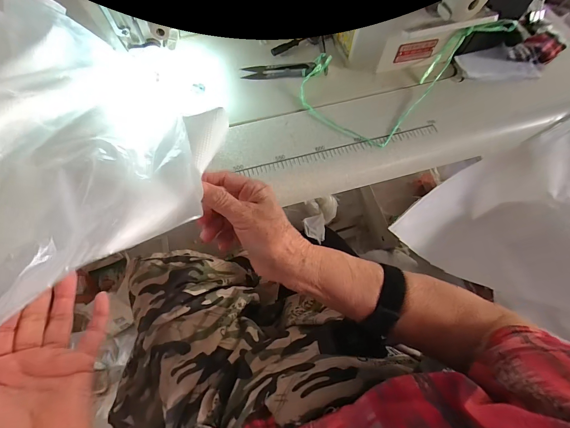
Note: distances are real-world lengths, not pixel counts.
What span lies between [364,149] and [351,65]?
13.3cm

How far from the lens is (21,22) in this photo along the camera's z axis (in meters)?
0.36

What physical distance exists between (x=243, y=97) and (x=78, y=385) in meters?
0.34

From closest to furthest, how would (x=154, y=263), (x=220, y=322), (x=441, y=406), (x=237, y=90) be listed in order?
(x=441, y=406)
(x=237, y=90)
(x=220, y=322)
(x=154, y=263)

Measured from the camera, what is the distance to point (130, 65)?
0.39 m

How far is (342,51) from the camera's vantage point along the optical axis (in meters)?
0.41

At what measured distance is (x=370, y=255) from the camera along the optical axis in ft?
3.03

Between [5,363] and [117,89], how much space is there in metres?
0.28

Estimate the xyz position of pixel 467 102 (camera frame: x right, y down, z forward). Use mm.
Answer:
(238, -145, 397)

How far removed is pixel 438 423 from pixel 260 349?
0.25 meters

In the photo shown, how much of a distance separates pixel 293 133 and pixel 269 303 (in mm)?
347

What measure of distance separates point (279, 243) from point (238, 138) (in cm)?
16.5

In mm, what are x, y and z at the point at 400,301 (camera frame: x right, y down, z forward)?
(105, 80, 277)

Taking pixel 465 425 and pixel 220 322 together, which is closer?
pixel 465 425

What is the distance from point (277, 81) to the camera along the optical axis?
40.3 cm

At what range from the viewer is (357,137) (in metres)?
0.37

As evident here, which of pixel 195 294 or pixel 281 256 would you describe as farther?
pixel 195 294

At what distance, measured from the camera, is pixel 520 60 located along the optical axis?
409 mm

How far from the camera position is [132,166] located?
9.88 inches

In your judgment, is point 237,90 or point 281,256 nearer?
point 281,256

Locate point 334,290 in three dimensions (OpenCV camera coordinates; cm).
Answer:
(4.5, 6.9, 27.6)

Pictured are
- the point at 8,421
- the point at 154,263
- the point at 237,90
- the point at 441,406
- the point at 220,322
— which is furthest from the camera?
the point at 154,263

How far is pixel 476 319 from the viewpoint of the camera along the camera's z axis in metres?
0.27
